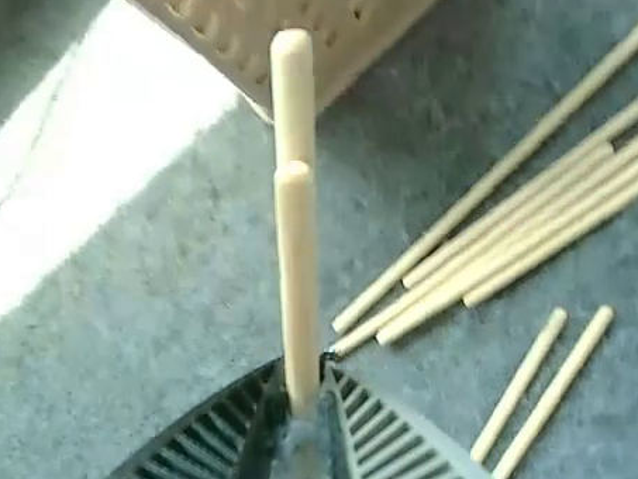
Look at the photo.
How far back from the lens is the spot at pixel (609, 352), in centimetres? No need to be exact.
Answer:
Roughly 25 cm.
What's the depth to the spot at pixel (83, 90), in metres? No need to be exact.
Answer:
Estimated at 0.34 m.
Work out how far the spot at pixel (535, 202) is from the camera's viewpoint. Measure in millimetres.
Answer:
Looks like 261 mm.
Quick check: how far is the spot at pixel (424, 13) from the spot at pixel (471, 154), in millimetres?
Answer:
Approximately 66 mm.
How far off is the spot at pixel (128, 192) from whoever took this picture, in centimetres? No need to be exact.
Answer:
Close to 32 cm.
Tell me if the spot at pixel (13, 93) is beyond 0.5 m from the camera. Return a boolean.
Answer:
false
